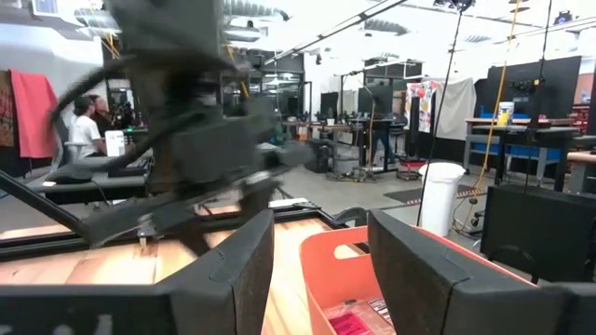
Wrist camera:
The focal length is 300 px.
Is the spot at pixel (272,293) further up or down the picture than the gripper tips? Down.
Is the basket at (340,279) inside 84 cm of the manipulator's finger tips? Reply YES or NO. YES.
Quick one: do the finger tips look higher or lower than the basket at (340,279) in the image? Higher.
